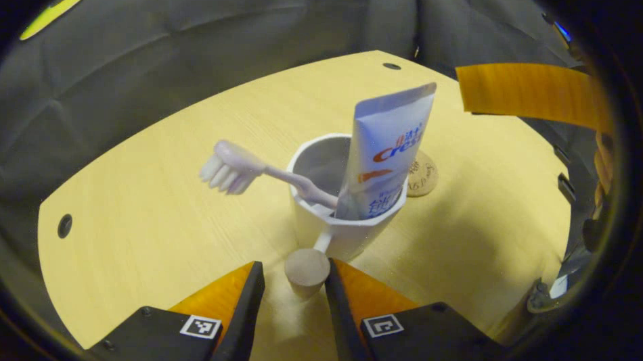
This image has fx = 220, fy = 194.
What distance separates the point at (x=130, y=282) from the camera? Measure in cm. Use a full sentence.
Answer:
From the lens, the point at (x=130, y=282) is about 17 cm away.
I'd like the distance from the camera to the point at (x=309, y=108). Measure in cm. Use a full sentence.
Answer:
Looking through the camera, the point at (x=309, y=108) is about 43 cm away.
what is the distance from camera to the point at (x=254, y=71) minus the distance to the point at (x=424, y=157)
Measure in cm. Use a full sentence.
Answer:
Along the optical axis, the point at (x=254, y=71) is offset behind the point at (x=424, y=157) by 19 cm.
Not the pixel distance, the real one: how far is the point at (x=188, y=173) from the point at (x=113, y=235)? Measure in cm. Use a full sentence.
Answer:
A string stretched from the point at (x=188, y=173) to the point at (x=113, y=235) would measure 18 cm.
